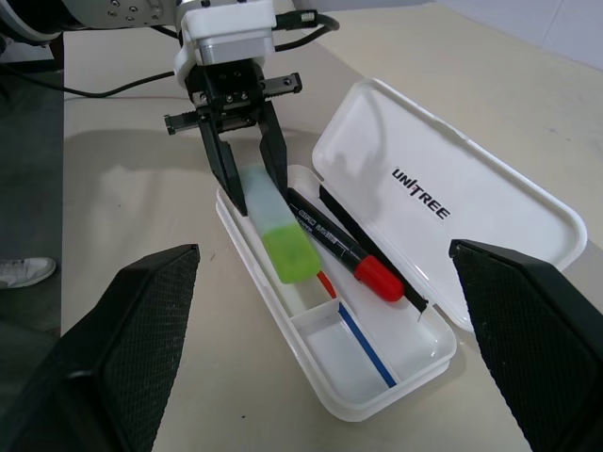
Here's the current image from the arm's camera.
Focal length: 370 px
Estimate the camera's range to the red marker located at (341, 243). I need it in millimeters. Close to 268 millimeters.
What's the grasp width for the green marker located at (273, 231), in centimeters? About 2.6 centimeters across.
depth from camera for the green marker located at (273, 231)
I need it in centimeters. Looks like 23.6 centimeters.
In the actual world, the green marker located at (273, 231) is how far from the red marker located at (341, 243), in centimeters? Somewhere around 5.7 centimeters.
